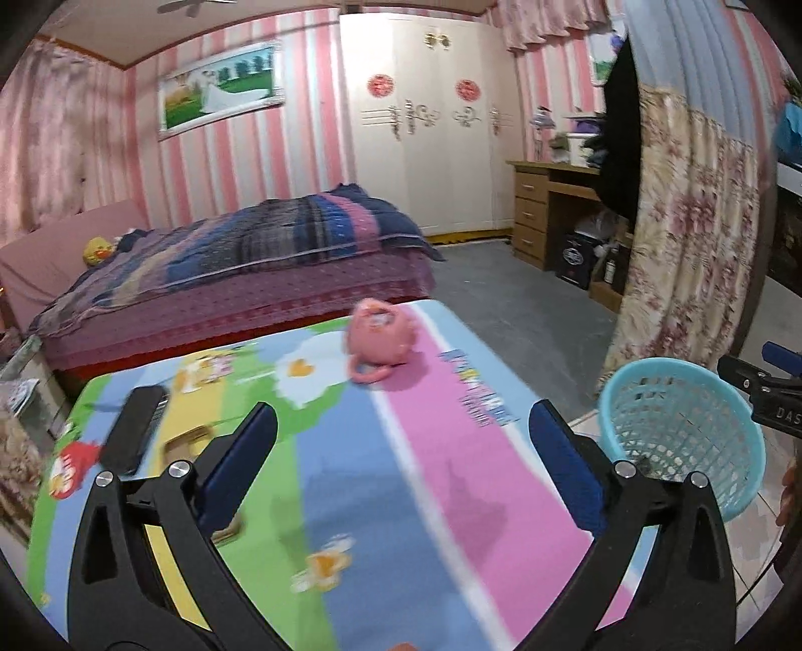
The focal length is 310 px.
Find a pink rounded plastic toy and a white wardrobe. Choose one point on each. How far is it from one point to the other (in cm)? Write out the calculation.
Pink rounded plastic toy: at (379, 334), depth ≈ 35.6 cm
White wardrobe: at (426, 125), depth ≈ 215.3 cm
Gap in the image plane ≈ 159.8 cm
Depth gap = 215.3 − 35.6 = 179.7 cm
Straight-line distance = √(gap in the image plane² + depth gap²) = √(159.8² + 179.7²) = 240.5 cm
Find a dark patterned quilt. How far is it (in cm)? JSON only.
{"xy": [240, 260], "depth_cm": 99.4}
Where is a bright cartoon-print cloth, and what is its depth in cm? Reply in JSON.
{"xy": [351, 475], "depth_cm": 25.1}
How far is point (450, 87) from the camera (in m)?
2.038
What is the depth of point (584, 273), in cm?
164.9
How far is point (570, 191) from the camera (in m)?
1.507
